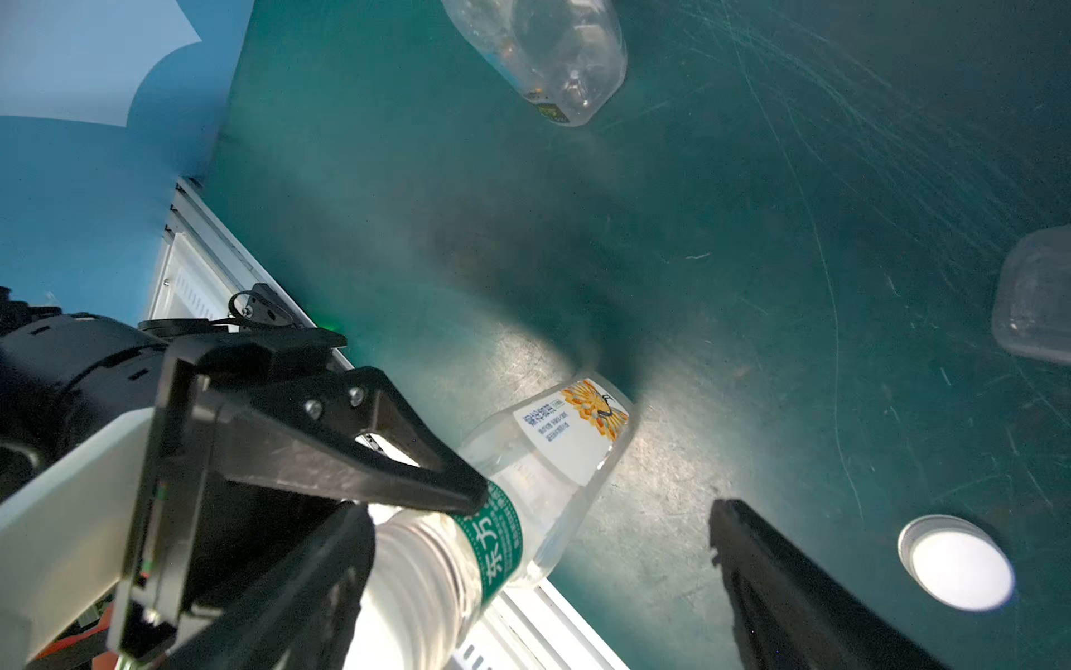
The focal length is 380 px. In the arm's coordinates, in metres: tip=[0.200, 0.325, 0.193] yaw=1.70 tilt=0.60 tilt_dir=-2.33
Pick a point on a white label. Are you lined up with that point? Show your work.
White label: pixel (564, 424)
Where the gripper would land if lowered straight down: (643, 390)
Offset right in the image ≈ -0.025 m
Offset up in the image ≈ -0.001 m
Image right, in the arm's axes = (cos(yaw), sin(yaw)) = (cos(1.70), sin(1.70)) = (-0.129, 0.992)
Image up, in the arm's axes = (-sin(yaw), cos(yaw)) = (-0.992, -0.129)
Move = offset right · image right + offset up · image up = -0.025 · (-0.129, 0.992) + (-0.001) · (-0.992, -0.129) = (0.004, -0.025) m
New position = tip + move = (0.200, 0.325) + (0.004, -0.025) = (0.204, 0.300) m
Length of the move = √(0.004² + (-0.025)²) = 0.025 m
Lined up (within 0.02 m)? 0.025 ≥ 0.02, so no
